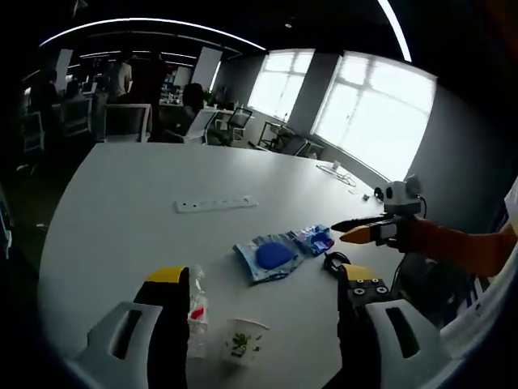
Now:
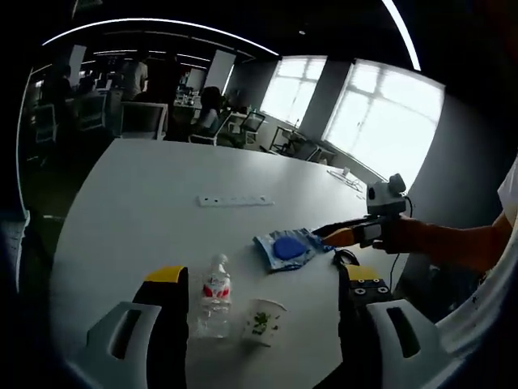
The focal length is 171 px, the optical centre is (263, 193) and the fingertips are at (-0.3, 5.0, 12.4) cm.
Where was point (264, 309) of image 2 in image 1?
[243, 330]
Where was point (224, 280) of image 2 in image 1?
[198, 298]
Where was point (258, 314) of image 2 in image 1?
[237, 336]
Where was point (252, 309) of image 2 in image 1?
[230, 330]
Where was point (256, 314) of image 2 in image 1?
[235, 335]
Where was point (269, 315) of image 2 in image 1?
[248, 336]
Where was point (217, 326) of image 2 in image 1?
[194, 346]
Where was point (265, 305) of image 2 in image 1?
[244, 325]
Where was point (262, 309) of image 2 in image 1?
[241, 330]
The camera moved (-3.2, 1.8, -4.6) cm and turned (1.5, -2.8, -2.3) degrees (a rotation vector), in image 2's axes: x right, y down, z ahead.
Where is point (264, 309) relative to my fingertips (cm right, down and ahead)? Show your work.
In image 1: (243, 330)
Lens distortion: too large to triangulate
Estimated depth ≈ 24.4 cm
Right of the camera ≈ 0.1 cm
Down from the camera ≈ 19.8 cm
Offset = (right, down, depth) − fingertips = (0.1, 19.8, 24.4) − (-0.3, 5.0, 12.4) = (0.4, 14.8, 12.0) cm
Would the fingertips close on that exact spot? no
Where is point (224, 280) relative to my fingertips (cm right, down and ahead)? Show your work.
In image 1: (198, 298)
Lens distortion: too large to triangulate
Estimated depth ≈ 27.6 cm
Right of the camera ≈ -7.2 cm
Down from the camera ≈ 15.9 cm
Offset = (right, down, depth) − fingertips = (-7.2, 15.9, 27.6) − (-0.3, 5.0, 12.4) = (-6.9, 10.9, 15.2) cm
Would the fingertips close on that exact spot? no
